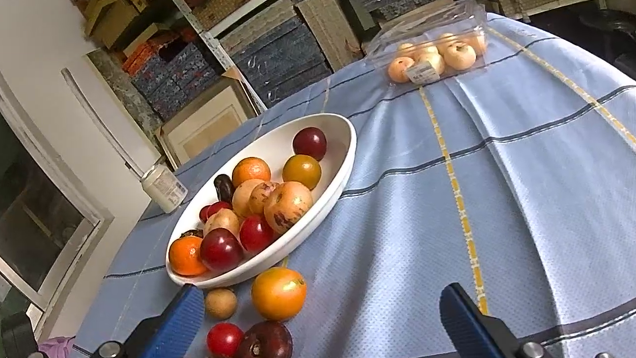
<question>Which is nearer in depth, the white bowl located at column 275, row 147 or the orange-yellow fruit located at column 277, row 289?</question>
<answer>orange-yellow fruit</answer>
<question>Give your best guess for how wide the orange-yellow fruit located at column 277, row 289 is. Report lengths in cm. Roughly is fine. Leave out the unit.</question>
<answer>4</answer>
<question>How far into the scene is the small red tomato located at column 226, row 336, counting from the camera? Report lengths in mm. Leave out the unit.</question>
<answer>193</answer>
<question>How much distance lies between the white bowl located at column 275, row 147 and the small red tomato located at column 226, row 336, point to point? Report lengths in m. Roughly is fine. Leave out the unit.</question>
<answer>0.27</answer>
